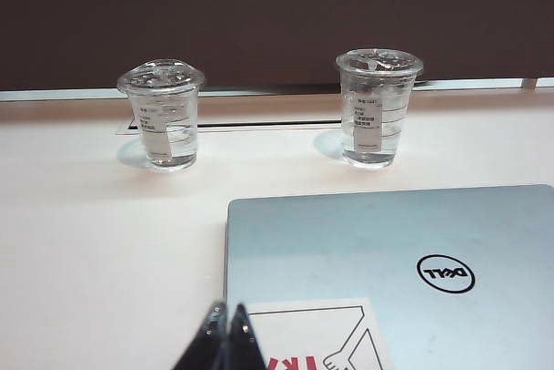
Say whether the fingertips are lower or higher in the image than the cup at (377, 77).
Lower
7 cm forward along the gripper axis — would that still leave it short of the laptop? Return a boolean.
True
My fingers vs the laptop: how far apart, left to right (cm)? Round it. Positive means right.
+15
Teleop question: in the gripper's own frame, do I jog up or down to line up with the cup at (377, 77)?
down
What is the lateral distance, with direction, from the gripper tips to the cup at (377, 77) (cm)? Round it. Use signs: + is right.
+12
